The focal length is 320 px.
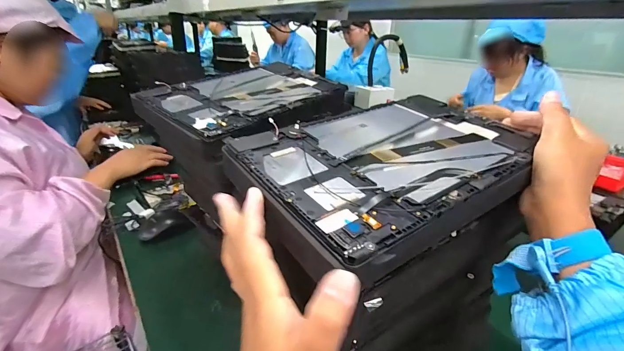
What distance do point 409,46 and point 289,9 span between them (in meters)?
1.453

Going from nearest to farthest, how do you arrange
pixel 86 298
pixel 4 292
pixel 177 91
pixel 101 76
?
pixel 177 91 → pixel 4 292 → pixel 86 298 → pixel 101 76

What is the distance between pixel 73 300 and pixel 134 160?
0.328 meters

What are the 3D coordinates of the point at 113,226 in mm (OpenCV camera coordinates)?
(-388, 99, 624)

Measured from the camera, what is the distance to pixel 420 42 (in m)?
2.578

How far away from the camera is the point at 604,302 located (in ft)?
0.599

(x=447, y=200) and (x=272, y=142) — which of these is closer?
(x=447, y=200)

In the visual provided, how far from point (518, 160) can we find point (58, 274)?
2.460 feet

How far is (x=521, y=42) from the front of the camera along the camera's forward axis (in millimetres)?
1234

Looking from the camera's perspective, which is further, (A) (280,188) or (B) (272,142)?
(B) (272,142)

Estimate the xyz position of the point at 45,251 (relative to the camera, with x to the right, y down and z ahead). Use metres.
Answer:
(-0.480, 0.138, 0.577)

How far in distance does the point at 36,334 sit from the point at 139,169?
1.280 feet

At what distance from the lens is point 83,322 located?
2.214ft

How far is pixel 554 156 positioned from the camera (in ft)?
0.785

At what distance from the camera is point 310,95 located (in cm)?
42.7

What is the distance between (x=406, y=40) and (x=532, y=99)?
1593mm

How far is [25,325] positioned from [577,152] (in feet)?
3.075

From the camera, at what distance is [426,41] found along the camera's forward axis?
8.378 ft

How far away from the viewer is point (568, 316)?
19.0 centimetres

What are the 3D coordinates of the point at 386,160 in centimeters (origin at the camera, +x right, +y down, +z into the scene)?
(5.7, -1.2, 24.5)

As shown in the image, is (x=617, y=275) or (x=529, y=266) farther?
(x=529, y=266)

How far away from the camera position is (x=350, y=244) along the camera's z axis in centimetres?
16.3

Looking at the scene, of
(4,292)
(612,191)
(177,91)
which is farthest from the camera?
(612,191)
